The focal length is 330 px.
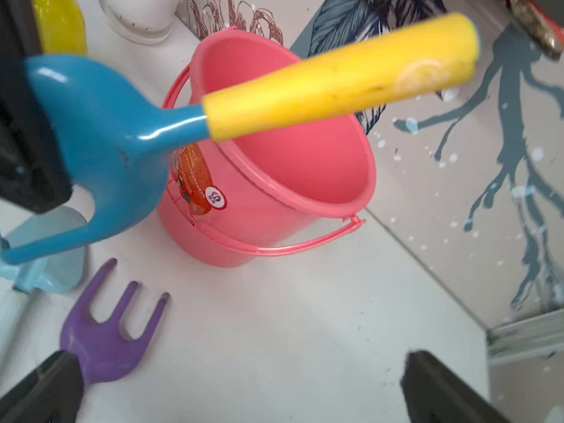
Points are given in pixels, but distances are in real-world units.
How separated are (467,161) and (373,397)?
396 millimetres

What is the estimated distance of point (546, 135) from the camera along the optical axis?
21.75 inches

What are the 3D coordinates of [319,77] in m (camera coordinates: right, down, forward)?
(0.012, -0.043, 0.113)

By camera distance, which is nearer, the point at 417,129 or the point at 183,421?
the point at 183,421

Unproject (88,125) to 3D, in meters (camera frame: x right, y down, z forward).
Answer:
(-0.064, -0.027, 0.101)

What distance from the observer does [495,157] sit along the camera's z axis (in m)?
0.594

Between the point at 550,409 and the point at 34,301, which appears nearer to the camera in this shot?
the point at 34,301

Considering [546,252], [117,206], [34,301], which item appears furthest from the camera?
[546,252]

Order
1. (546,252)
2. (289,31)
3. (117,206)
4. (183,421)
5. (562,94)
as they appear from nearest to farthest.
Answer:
(117,206) → (183,421) → (562,94) → (289,31) → (546,252)

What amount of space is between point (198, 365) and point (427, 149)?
1.683 feet

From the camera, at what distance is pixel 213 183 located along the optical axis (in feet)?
0.919

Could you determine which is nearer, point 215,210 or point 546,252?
point 215,210

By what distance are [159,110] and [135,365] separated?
0.241m

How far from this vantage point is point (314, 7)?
0.561 meters

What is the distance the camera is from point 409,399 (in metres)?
0.102

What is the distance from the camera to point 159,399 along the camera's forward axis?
0.299 meters

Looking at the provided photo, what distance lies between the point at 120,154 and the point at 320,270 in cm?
42.1

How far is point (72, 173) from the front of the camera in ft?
0.369

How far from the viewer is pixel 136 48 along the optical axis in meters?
0.485

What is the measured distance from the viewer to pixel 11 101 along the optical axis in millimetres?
83

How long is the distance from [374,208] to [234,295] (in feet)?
1.351

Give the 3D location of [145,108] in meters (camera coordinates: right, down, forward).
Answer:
(-0.048, -0.034, 0.109)

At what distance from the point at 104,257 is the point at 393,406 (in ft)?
1.296
